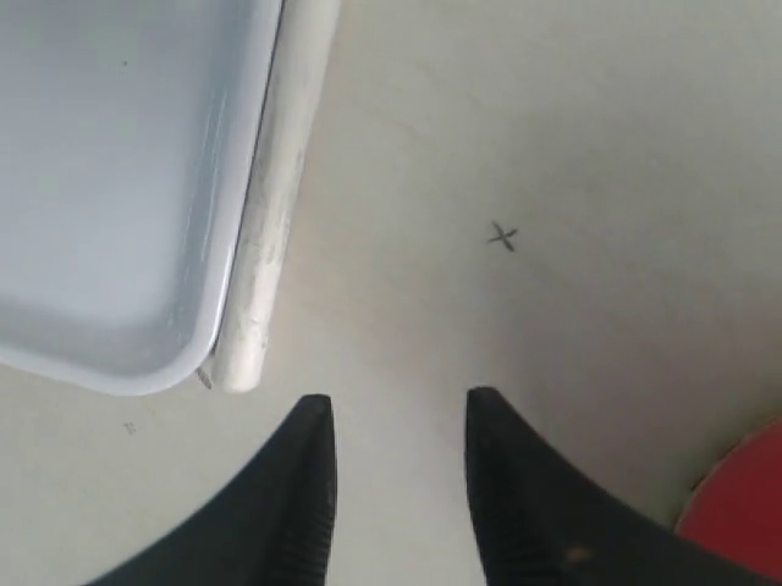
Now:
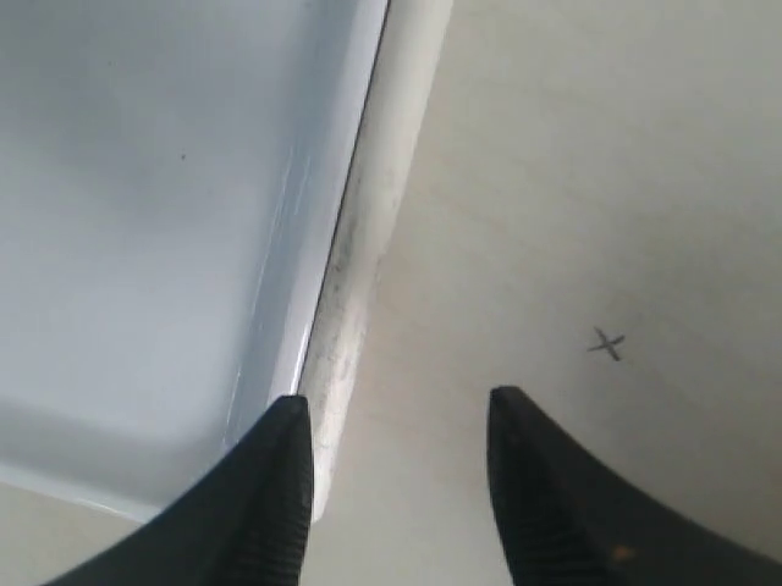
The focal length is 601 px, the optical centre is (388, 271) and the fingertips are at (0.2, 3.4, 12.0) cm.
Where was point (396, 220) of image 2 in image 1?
[314, 117]
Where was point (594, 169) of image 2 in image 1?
[492, 78]
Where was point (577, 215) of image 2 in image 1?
[476, 120]
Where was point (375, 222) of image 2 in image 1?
[294, 119]
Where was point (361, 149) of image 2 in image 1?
[278, 53]
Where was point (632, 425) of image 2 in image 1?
[525, 309]
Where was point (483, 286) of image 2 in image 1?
[394, 183]
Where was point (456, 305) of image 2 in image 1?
[370, 200]
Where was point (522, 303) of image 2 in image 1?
[429, 199]
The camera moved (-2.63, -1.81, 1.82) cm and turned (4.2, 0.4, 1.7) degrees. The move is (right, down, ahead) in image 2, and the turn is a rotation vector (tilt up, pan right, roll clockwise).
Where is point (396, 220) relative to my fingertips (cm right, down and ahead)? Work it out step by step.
Match in image 1: (314, 117)
Lens distortion: small
Without the rotation = (314, 117) rotated by (-4.2, -0.4, -1.7) degrees = (307, 165)
Disparity in x = 307 − 396 = -89 px
Pixels from centre = 307 − 388 = -81 px
Depth = (focal length × move right − pixels from centre × move ahead) / disparity = (601 × (-2.63) − (-81) × 1.82) / (-89) = (-1580.63 − (-147.42)) / (-89) = -1433.21 / (-89) = 16.1 cm
Right of the camera = (x − centre x) × depth / focal length = (396 − 388) × 16.1 / 601 = 0.2 cm
Down from the camera = (y − centre y) × depth / focal length = (220 − 271) × 16.1 / 601 = -1.4 cm
From the fingertips = (right, down, depth) − fingertips = (0.2, -1.4, 16.1) − (0.2, 3.4, 12.0) = (0.0, -4.8, 4.1) cm
If I closed now, would that point be between the fingertips? no
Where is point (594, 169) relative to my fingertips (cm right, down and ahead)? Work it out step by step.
Match in image 1: (492, 78)
Lens distortion: small
Without the rotation = (492, 78) rotated by (-4.2, -0.4, -1.7) degrees = (481, 123)
Disparity in x = 481 − 594 = -113 px
Pixels from centre = 481 − 388 = 93 px
Depth = (focal length × move right − pixels from centre × move ahead) / disparity = (601 × (-2.63) − 93 × 1.82) / (-113) = (-1580.63 − 169.26) / (-113) = -1749.89 / (-113) = 15.5 cm
Right of the camera = (x − centre x) × depth / focal length = (594 − 388) × 15.5 / 601 = 5.3 cm
Down from the camera = (y − centre y) × depth / focal length = (169 − 271) × 15.5 / 601 = -2.6 cm
From the fingertips = (right, down, depth) − fingertips = (5.3, -2.6, 15.5) − (0.2, 3.4, 12.0) = (5.1, -6.0, 3.5) cm
If I closed now, would that point be between the fingertips? no
